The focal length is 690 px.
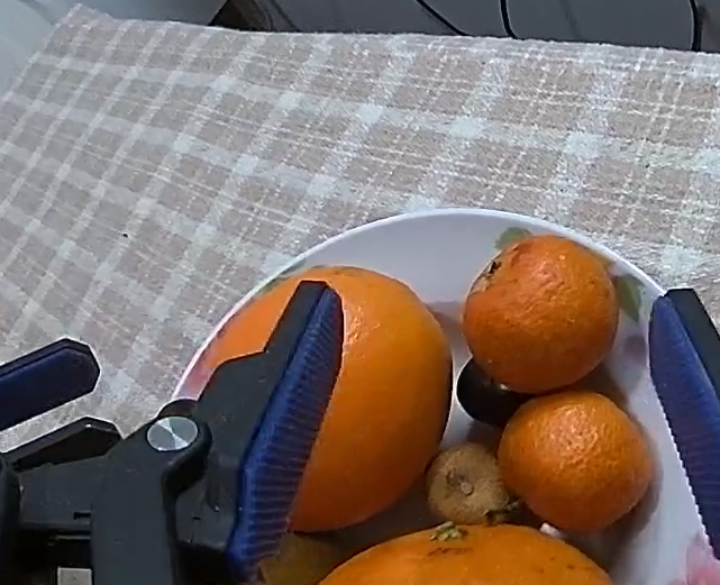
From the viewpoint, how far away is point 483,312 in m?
0.164

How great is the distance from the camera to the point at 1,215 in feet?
1.351

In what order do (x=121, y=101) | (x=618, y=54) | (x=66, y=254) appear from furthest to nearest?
(x=121, y=101), (x=66, y=254), (x=618, y=54)

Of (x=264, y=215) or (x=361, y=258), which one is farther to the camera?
(x=264, y=215)

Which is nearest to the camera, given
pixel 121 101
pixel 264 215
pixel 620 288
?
pixel 620 288

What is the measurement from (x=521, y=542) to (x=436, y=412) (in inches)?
1.85

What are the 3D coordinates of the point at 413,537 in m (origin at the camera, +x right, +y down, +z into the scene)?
(0.010, 0.055, 0.149)

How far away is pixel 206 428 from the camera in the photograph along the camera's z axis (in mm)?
91

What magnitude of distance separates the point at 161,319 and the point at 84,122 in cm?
18.0

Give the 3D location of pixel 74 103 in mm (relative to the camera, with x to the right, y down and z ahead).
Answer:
(-195, -114, 424)

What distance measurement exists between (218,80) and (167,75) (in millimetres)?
51

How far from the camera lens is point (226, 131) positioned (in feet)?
1.087

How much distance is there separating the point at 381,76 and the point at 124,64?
0.209 m

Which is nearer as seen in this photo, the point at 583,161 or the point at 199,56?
the point at 583,161

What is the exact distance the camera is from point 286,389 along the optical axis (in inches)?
4.03

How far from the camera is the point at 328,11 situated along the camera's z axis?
63.5cm

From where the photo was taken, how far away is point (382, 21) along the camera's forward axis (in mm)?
607

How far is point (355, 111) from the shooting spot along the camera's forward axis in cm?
29.6

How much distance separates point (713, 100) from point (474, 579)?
0.598 feet

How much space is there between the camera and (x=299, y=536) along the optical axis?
0.192 meters

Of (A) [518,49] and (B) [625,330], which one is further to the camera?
(A) [518,49]

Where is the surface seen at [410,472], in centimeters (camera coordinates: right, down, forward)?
(1.2, 4.7, 17.6)

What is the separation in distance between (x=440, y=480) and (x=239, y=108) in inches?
8.79
